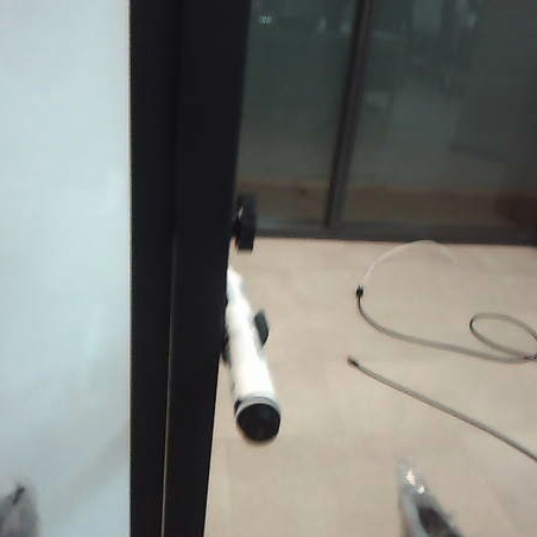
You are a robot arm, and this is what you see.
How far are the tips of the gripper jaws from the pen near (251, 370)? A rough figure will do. The fingertips are 0.10 m from the pen near (251, 370).
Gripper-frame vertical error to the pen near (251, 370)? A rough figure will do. The gripper's vertical error to the pen near (251, 370), expressed in its own frame, is 0.05 m down.
